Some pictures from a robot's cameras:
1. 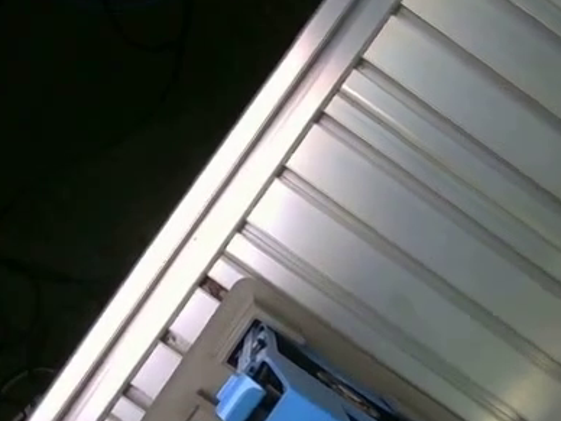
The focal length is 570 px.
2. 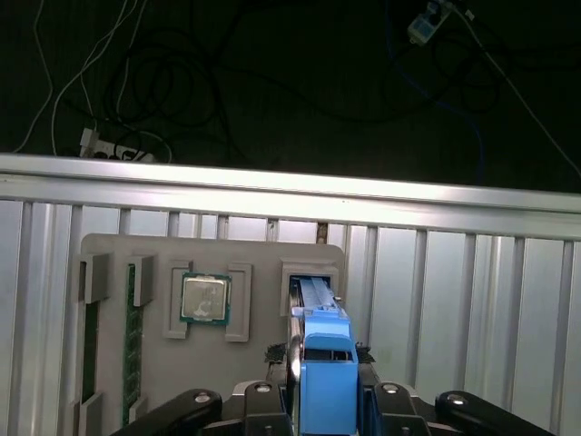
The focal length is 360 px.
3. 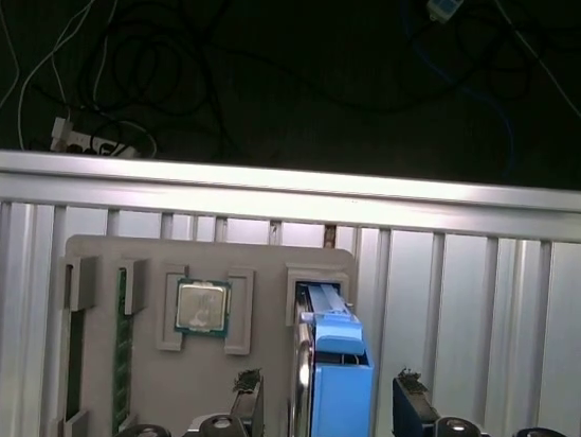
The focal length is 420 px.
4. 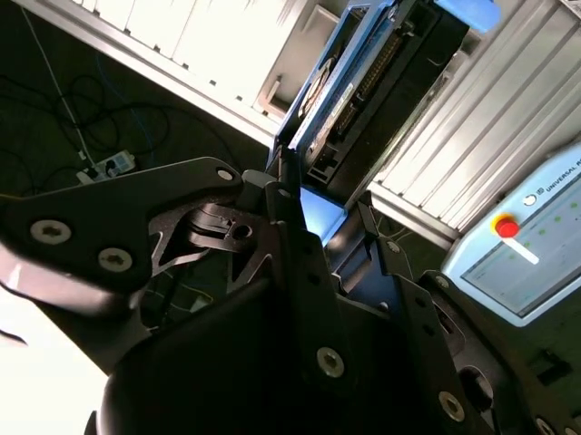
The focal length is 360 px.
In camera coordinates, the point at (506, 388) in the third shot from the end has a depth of twenty-nine centimetres.
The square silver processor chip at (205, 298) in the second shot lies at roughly twenty-seven centimetres from the camera.
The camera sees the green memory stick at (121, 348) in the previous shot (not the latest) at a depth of twenty-eight centimetres.
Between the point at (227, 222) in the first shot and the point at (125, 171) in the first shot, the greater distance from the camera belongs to the point at (125, 171) in the first shot.
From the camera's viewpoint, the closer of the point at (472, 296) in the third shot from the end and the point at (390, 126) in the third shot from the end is the point at (472, 296) in the third shot from the end.
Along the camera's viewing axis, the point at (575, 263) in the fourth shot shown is fifty-seven centimetres out.
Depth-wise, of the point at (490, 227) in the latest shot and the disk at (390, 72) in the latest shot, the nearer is the disk at (390, 72) in the latest shot.
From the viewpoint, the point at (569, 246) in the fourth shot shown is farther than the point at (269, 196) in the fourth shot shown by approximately forty-four centimetres.
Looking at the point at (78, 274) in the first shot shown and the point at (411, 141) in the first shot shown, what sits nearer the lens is the point at (411, 141) in the first shot shown.
